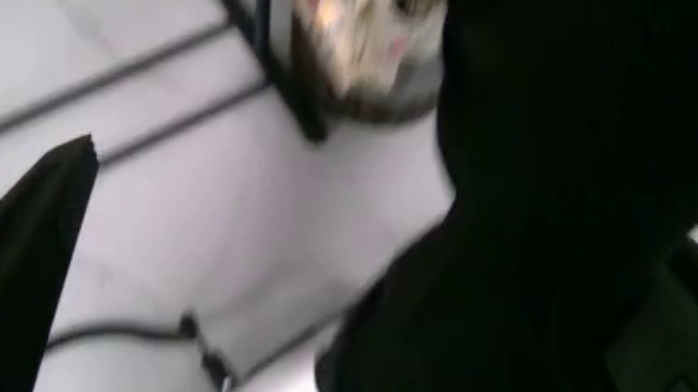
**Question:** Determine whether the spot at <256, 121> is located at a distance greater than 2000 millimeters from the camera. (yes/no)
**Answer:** no

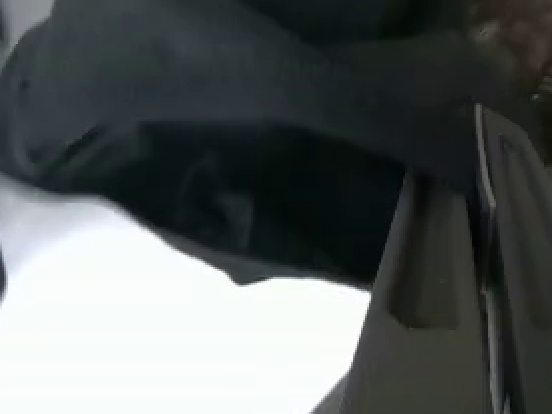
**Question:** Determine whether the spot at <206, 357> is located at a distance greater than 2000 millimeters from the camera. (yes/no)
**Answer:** no

